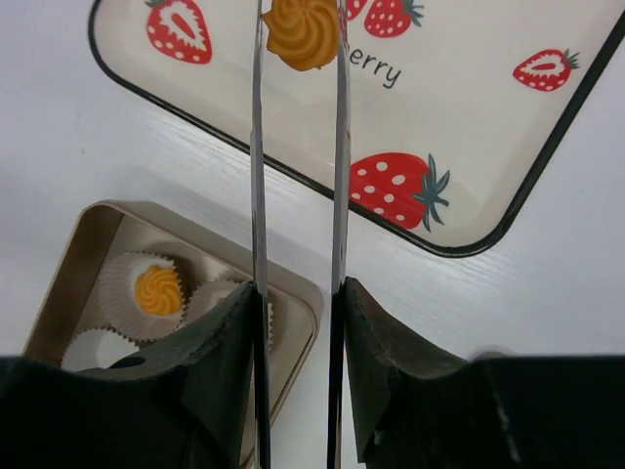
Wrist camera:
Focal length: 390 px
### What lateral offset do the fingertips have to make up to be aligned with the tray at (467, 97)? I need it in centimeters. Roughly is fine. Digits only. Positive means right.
+12

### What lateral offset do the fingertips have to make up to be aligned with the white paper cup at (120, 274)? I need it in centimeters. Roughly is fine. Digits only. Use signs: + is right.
-15

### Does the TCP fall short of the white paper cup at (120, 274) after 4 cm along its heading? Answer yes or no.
Yes.

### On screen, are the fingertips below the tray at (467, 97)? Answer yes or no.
Yes.

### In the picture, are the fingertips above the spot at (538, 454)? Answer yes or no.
Yes.

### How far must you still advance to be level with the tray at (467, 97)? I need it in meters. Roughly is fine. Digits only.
0.18

